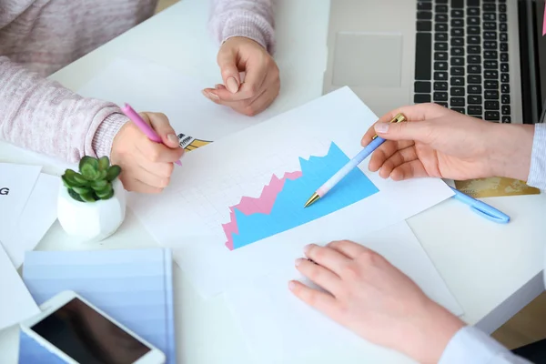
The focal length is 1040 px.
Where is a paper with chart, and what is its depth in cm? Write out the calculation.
Pixel: (273, 192)
Edge pixels: (150, 233), (442, 181)
Size in the image = sqrt((442 - 150)^2 + (233 - 181)^2) = 297 px
Physical size ≈ 30.2 cm
Depth = focal length * physical size / size in the image = 1040 * 30.2 / 297 = 105.8 cm
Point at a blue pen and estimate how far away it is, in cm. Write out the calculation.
Pixel: (481, 207)
Edge pixels: (449, 187), (508, 221)
Size in the image = sqrt((508 - 449)^2 + (221 - 187)^2) = 68 px
Physical size ≈ 6.8 cm
Depth = focal length * physical size / size in the image = 1040 * 6.8 / 68 = 104.0 cm
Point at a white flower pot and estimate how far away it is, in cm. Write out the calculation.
Pixel: (92, 215)
Edge pixels: (58, 218), (125, 210)
Size in the image = sqrt((125 - 58)^2 + (218 - 210)^2) = 67 px
Physical size ≈ 6.4 cm
Depth = focal length * physical size / size in the image = 1040 * 6.4 / 67 = 99.3 cm
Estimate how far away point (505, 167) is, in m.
1.091
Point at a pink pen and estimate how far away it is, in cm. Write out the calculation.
Pixel: (143, 126)
Edge pixels: (124, 106), (181, 165)
Size in the image = sqrt((181 - 124)^2 + (165 - 106)^2) = 82 px
Physical size ≈ 7.9 cm
Depth = focal length * physical size / size in the image = 1040 * 7.9 / 82 = 100.2 cm
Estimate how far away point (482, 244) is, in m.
1.027
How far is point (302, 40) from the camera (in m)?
1.257
